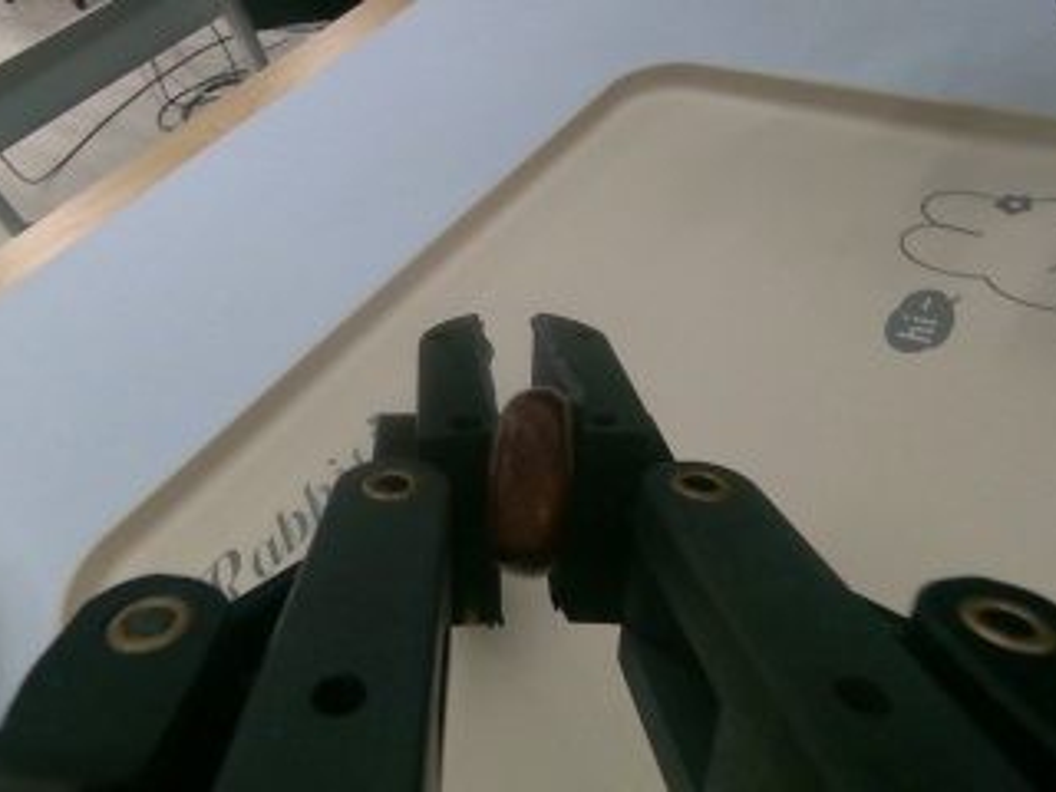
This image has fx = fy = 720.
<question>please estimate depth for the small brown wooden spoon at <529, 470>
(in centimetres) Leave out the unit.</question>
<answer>8.5</answer>
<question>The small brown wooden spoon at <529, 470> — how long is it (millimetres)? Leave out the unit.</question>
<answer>22</answer>
